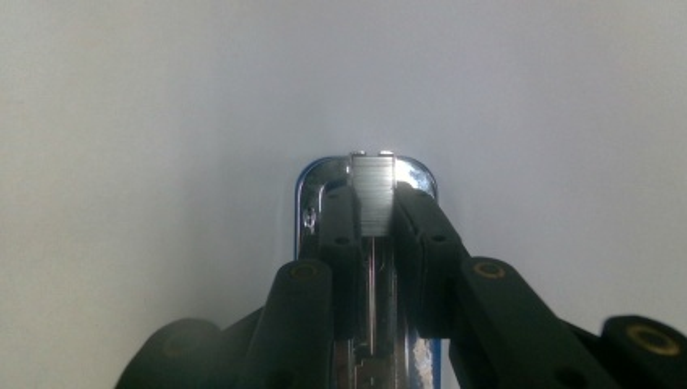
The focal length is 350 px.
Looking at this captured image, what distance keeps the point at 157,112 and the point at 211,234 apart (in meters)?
0.060

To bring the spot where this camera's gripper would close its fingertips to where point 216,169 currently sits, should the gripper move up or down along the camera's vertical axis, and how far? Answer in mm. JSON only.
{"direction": "up", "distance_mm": 19}

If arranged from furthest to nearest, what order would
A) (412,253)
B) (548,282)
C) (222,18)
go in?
(222,18) > (548,282) > (412,253)

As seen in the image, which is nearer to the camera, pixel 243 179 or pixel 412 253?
pixel 412 253

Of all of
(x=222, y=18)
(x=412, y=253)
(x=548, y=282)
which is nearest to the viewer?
(x=412, y=253)

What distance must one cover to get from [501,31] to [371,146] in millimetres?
78

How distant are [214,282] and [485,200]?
115 millimetres

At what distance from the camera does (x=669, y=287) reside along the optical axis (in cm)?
13.6

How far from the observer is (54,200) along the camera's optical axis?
149 mm

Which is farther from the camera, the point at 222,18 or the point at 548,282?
the point at 222,18

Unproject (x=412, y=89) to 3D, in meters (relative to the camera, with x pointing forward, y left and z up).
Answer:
(0.152, -0.030, 0.046)

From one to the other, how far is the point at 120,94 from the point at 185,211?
0.062 m

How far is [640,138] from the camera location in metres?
0.145

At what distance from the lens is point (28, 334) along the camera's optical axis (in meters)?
0.141

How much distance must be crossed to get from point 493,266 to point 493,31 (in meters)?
0.125

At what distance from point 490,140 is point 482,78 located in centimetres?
2.8

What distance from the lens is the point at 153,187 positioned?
0.148 metres

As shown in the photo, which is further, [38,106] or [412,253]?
[38,106]

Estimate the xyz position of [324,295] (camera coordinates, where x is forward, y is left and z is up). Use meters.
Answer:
(0.064, 0.003, -0.018)

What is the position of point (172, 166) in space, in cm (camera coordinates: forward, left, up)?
(15.0, 7.2, 1.3)

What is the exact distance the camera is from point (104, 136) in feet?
0.500

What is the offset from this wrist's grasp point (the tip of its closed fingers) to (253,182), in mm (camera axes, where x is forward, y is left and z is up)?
(35, 46, 14)

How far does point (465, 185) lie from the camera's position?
14.5 cm

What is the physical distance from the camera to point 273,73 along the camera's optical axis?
155mm

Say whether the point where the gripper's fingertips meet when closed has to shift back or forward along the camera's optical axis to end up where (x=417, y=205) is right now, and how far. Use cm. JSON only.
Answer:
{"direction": "back", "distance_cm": 2.0}

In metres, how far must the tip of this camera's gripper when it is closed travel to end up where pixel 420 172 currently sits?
0.033

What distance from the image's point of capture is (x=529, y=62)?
15.2 centimetres
